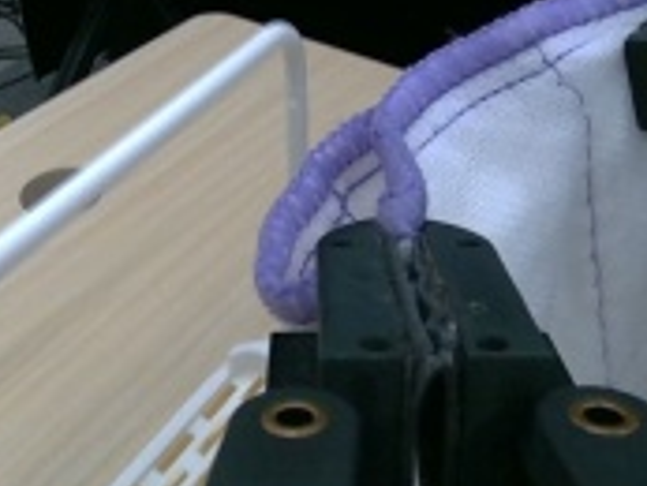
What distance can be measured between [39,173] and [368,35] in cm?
85.7

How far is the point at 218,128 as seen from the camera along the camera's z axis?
549 mm

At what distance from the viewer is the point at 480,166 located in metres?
0.132

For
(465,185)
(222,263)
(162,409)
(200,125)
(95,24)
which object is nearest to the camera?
(465,185)

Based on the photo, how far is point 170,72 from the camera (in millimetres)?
601

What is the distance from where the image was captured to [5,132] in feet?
1.761

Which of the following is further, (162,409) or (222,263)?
(222,263)

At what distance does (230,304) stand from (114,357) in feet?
0.213

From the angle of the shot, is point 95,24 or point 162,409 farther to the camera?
point 95,24

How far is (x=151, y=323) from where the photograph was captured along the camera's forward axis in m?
0.414

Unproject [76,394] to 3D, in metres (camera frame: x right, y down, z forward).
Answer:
(-0.114, 0.070, 0.379)

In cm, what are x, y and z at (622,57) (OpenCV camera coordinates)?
(5.3, -3.3, 14.2)

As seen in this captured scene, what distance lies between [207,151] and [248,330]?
161 mm

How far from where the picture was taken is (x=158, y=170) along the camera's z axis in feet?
1.676

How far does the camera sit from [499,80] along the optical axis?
0.139 meters

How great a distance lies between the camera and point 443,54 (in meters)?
0.141

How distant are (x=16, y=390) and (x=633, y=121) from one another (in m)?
0.319

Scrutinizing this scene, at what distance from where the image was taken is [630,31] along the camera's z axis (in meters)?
0.141

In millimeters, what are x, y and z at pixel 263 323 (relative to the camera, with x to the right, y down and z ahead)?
(-30, 41, 414)

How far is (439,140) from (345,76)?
486mm

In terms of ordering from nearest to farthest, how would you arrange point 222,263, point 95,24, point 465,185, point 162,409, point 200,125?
point 465,185
point 162,409
point 222,263
point 200,125
point 95,24

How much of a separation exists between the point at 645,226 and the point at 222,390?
0.249 metres
